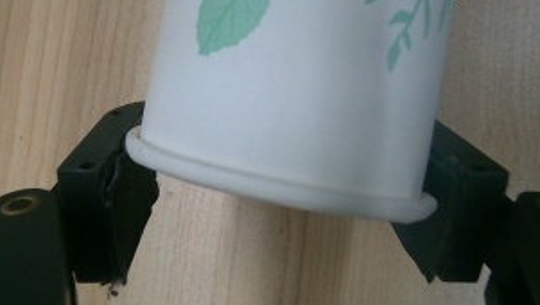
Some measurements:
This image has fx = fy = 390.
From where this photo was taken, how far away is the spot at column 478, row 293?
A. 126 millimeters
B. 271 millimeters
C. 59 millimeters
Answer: A
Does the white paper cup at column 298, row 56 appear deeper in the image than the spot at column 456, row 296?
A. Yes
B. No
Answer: B
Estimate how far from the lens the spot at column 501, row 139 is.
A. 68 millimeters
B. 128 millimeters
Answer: B
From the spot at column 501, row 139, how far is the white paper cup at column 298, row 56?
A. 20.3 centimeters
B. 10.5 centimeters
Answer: B
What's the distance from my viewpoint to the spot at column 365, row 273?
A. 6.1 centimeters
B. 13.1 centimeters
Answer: B
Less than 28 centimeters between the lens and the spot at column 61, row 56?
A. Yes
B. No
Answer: A
